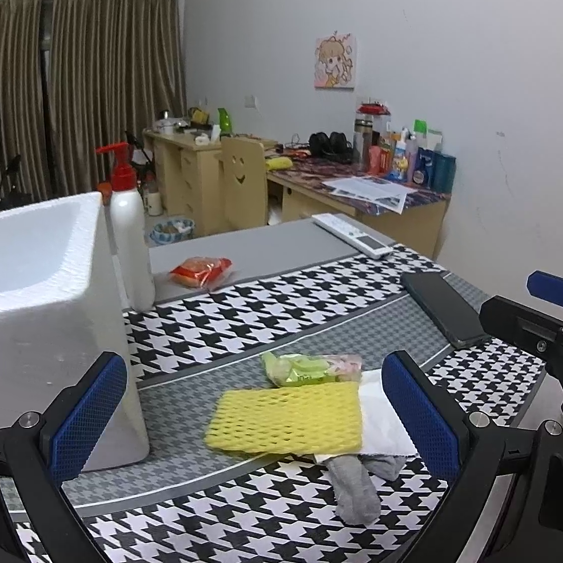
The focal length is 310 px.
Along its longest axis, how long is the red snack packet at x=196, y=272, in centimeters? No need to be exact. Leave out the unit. 8
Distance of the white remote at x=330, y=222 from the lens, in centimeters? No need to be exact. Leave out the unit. 59
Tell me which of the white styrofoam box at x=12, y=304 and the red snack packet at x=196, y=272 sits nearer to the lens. white styrofoam box
